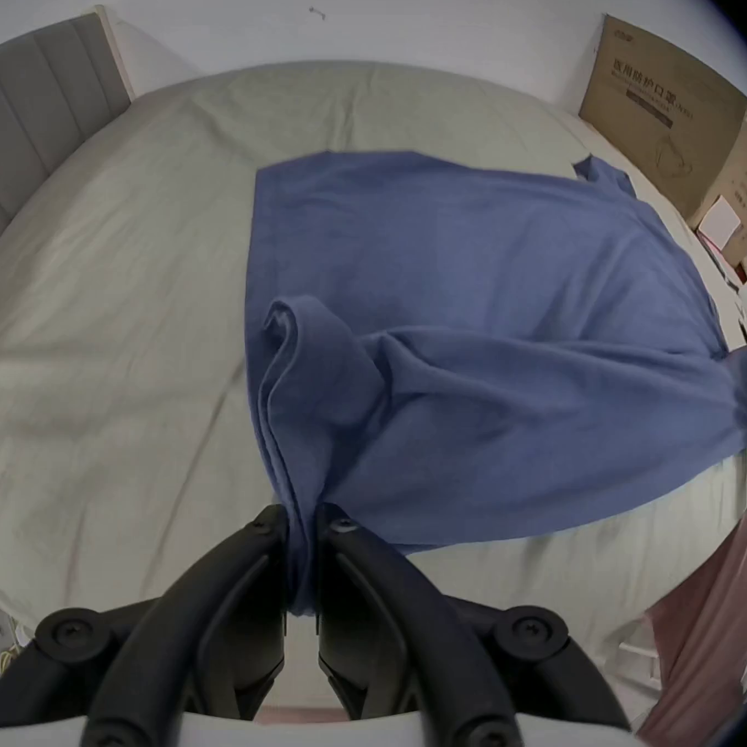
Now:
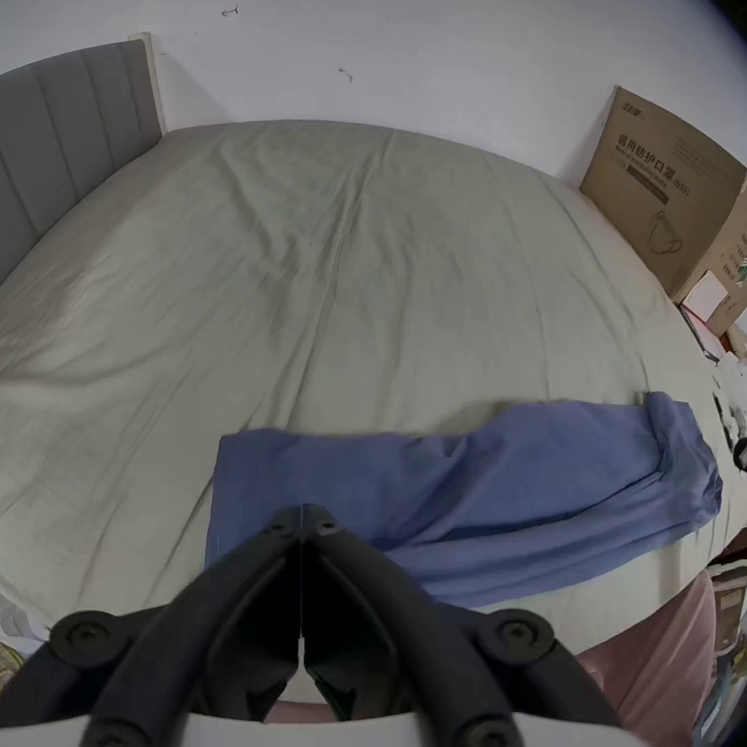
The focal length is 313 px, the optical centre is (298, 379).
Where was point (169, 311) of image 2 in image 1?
[144, 252]
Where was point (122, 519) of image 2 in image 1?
[102, 500]
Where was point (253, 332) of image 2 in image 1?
[242, 256]
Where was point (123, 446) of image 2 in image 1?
[97, 410]
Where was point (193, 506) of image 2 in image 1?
[183, 473]
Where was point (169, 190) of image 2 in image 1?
[140, 142]
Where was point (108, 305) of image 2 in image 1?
[78, 260]
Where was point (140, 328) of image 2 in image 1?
[112, 276]
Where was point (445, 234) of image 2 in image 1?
[450, 146]
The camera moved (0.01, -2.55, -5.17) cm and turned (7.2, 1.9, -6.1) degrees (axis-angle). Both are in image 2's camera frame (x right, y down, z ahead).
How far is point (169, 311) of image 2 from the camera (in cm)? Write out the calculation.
Match in image 1: (144, 252)
Lens distortion: too large to triangulate
Depth ≈ 29.7 cm
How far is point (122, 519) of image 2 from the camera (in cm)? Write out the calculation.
Match in image 1: (102, 500)
Lens distortion: too large to triangulate
Depth ≈ 19.0 cm
